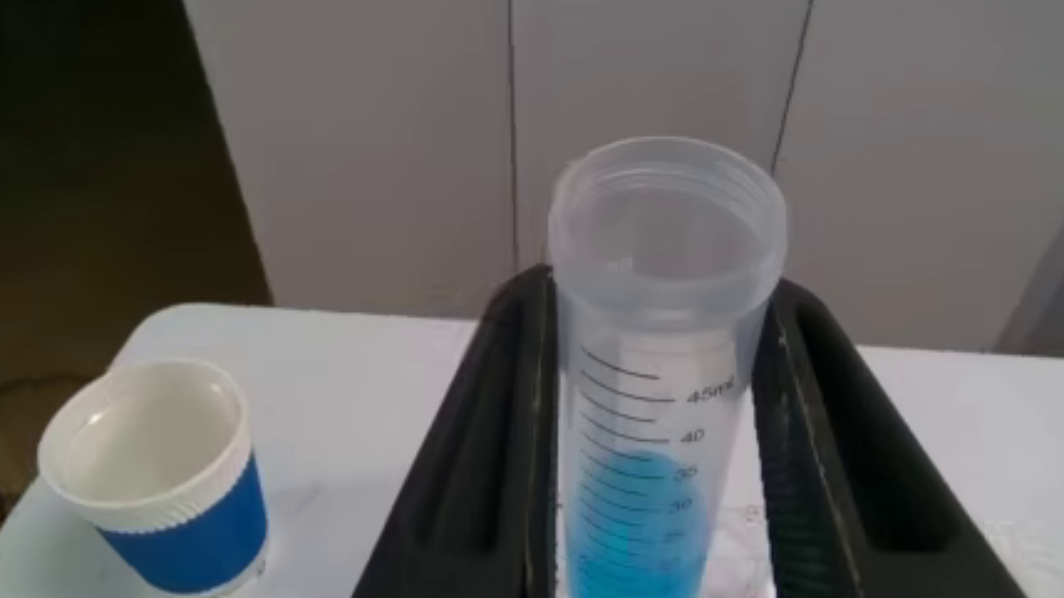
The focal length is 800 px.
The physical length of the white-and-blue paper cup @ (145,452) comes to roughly 11 cm.
